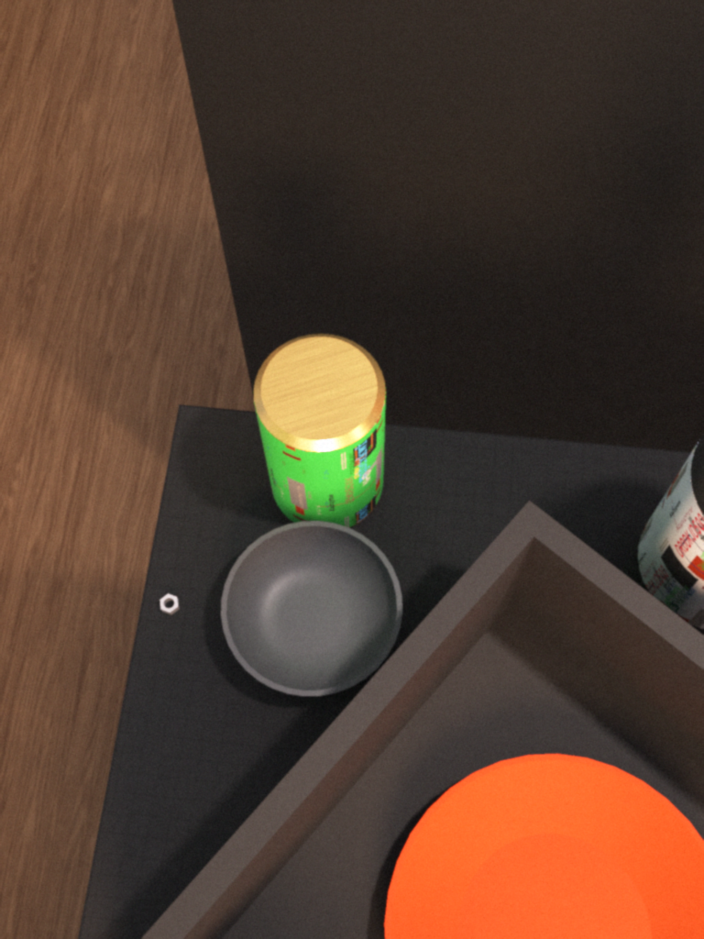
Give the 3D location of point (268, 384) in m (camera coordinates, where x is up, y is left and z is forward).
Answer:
(0.042, 0.042, 0.571)

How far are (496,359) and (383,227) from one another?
0.198m

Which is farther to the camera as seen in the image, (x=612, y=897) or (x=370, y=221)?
(x=370, y=221)

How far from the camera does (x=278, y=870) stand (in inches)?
22.93

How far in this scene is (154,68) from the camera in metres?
1.853

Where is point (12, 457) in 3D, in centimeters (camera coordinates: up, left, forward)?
(1.7, 46.9, 158.3)

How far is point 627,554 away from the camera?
661mm

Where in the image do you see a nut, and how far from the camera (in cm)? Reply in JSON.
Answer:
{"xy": [168, 599], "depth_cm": 65.1}

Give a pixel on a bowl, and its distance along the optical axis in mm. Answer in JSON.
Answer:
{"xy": [312, 608], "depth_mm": 647}

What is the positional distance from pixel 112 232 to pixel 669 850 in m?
1.378

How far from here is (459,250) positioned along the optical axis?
32.42 inches

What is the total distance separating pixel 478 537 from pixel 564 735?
0.122 m

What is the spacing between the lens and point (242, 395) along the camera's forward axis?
5.300ft

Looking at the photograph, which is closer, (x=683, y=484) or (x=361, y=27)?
(x=683, y=484)

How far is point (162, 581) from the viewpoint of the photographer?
65.9cm

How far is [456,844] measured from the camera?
22.97 inches

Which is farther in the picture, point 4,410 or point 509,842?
point 4,410

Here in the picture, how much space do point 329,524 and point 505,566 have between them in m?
0.138

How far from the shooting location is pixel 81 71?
185.3 centimetres
